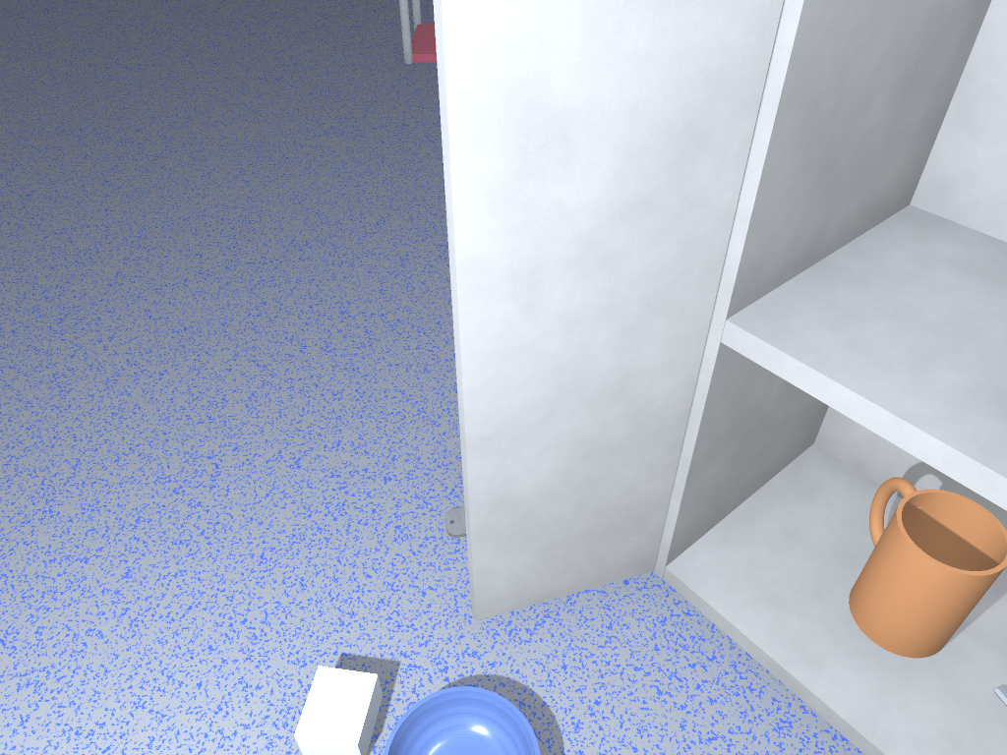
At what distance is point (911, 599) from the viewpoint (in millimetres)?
477

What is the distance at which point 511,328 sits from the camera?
14.78 inches

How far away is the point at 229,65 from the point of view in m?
1.461

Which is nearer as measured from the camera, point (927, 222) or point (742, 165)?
point (742, 165)

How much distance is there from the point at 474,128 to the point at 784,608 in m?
0.423

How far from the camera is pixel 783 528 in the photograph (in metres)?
0.594

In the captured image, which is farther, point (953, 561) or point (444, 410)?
point (444, 410)

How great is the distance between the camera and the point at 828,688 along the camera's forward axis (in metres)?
0.495

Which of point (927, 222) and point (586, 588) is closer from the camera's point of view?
point (927, 222)

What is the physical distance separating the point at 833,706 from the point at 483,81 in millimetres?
449

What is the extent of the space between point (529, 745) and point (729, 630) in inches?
6.80

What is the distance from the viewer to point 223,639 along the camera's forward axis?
54.1 cm

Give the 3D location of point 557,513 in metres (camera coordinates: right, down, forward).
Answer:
(0.036, 0.091, 0.491)

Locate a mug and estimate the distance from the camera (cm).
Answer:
(917, 585), 46.8 cm

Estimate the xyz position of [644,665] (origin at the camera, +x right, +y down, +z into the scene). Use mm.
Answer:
(101, 205, 524)

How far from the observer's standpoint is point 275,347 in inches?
31.30

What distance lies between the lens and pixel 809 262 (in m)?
0.444

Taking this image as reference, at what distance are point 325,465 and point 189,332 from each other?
0.271 m
